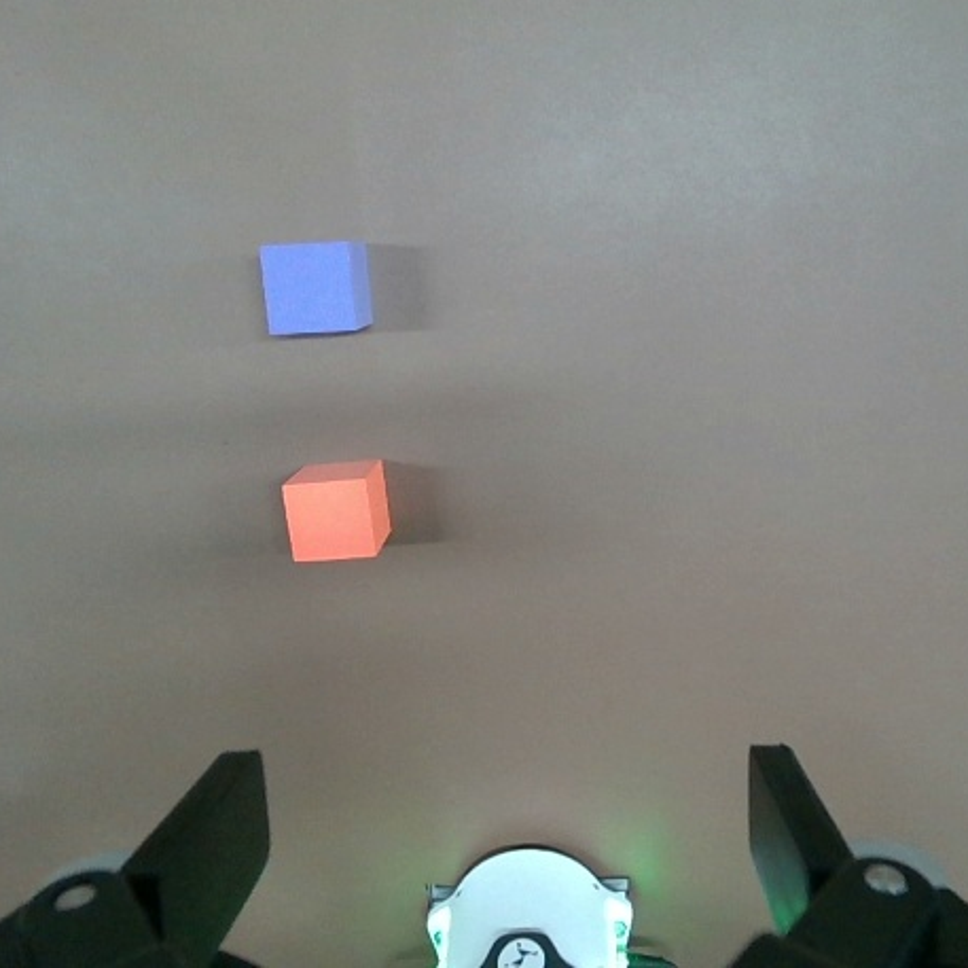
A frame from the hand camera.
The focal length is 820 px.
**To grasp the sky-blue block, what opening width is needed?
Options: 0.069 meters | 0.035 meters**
0.069 meters

